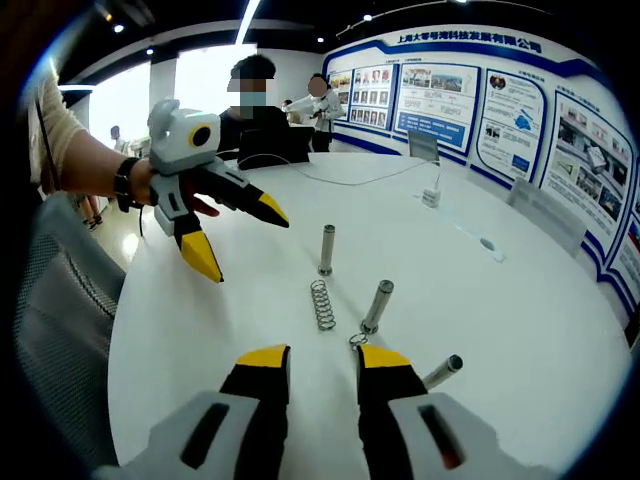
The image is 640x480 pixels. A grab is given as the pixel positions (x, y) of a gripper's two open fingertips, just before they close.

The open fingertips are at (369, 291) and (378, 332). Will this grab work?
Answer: Yes

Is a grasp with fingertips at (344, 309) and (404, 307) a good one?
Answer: Yes

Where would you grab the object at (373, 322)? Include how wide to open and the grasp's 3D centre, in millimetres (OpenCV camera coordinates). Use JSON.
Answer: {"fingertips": [[360, 314], [391, 307]], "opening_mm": 29, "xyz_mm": [43, 52, 163]}

